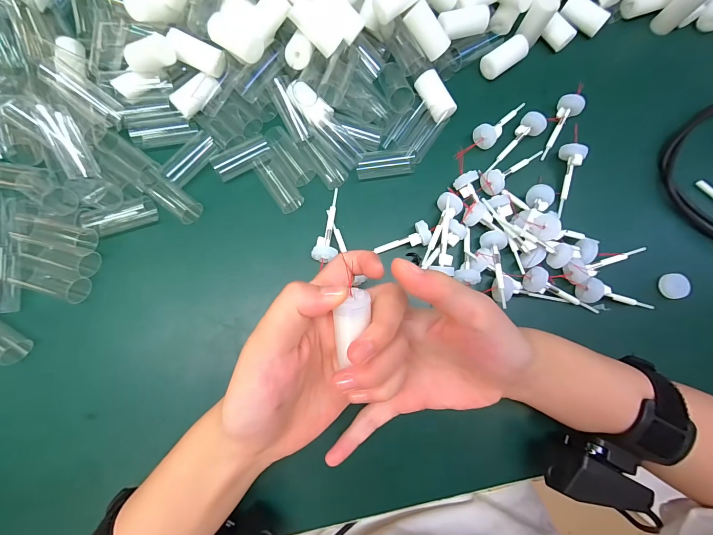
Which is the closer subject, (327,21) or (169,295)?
(327,21)

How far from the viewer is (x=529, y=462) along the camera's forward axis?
9.88 inches

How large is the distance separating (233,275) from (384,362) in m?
0.183

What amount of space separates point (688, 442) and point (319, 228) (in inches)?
11.26

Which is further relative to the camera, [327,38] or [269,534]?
[327,38]

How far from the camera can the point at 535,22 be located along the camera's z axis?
284 millimetres

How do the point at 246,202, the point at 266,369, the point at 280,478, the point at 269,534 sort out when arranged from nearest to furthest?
the point at 266,369 < the point at 269,534 < the point at 280,478 < the point at 246,202

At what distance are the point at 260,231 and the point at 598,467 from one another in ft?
0.993

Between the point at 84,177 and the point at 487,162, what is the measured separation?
334 mm

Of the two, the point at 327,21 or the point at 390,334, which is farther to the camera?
the point at 327,21

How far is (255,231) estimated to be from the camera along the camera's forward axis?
286 mm

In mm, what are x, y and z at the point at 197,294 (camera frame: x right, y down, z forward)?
(-145, 24, 292)

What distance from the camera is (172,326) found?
29.3 centimetres

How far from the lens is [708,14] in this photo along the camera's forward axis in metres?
0.309

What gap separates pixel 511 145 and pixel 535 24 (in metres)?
0.110

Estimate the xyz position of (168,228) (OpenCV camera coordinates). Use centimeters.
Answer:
(-16.0, -3.3, 27.2)

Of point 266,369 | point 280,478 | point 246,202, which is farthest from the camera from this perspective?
point 246,202

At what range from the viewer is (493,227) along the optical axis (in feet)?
0.873

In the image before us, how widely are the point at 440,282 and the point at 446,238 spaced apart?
0.377 ft

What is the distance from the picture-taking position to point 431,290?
154 millimetres

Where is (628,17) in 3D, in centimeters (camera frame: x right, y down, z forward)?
(26.4, -24.3, 31.2)

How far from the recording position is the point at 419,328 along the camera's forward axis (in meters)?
0.190

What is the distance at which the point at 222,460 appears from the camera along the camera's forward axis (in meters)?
0.168
